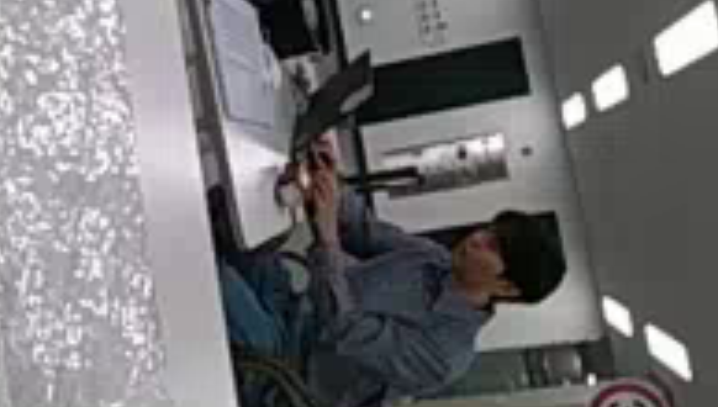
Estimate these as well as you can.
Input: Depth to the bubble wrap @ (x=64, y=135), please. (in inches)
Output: ~13.2 in
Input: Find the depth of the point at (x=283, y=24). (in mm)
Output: ~1768 mm
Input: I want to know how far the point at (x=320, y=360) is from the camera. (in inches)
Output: ~78.4 in
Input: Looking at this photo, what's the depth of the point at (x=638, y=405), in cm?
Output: ~487.4 cm
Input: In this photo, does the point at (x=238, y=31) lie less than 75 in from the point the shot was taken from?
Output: yes
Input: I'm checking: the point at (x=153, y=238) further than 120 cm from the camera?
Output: no
